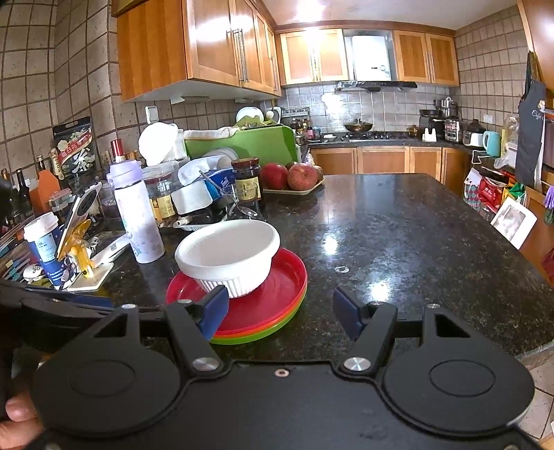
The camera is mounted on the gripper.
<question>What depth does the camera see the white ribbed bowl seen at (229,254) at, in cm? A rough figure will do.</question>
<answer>about 35 cm</answer>
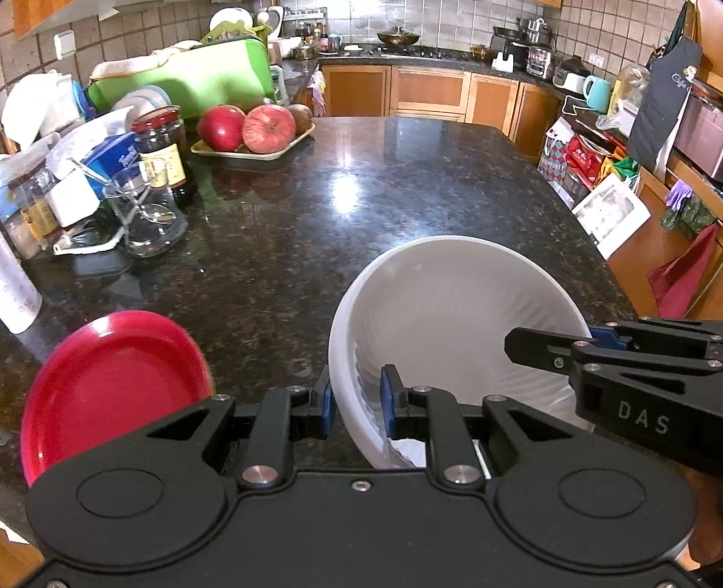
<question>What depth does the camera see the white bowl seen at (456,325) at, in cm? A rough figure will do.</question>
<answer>about 18 cm</answer>
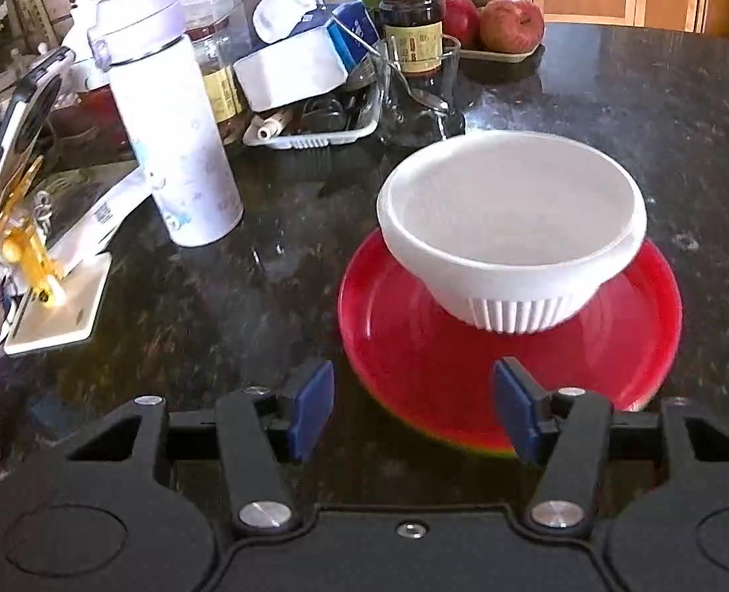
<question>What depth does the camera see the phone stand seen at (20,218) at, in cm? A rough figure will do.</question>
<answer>about 29 cm</answer>
